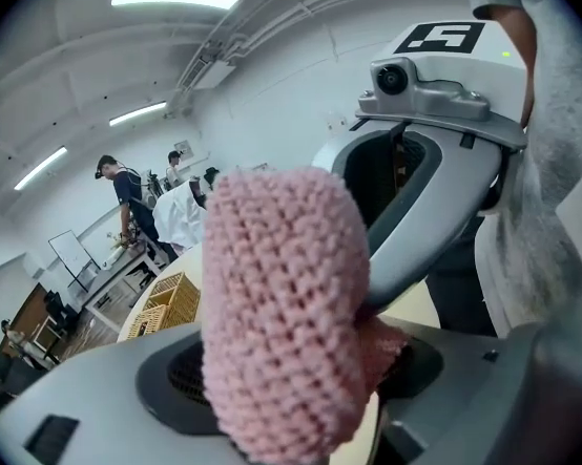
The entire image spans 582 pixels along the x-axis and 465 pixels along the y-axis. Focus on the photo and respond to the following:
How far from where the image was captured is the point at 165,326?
259 millimetres

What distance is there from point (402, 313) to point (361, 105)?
0.330m

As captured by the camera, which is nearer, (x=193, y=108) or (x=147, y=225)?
(x=147, y=225)

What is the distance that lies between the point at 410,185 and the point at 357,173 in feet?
0.131

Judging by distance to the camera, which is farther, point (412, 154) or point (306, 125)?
point (306, 125)

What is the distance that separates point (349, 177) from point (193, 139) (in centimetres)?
554.7

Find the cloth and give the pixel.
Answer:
[284,324]

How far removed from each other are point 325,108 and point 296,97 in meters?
0.562

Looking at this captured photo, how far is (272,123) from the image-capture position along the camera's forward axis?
2790mm

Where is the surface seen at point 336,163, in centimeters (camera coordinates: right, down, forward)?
(2.9, -4.4, 9.5)

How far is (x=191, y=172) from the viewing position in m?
4.086

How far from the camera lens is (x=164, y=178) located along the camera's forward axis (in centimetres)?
350.5

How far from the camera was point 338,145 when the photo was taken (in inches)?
4.04

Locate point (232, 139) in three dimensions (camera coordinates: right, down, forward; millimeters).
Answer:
(-1457, -2356, 3570)

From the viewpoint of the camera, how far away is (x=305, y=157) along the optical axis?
2852 millimetres

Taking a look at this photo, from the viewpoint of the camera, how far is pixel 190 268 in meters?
0.601

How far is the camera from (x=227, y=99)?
9.643ft

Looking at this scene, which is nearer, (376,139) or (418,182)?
(418,182)
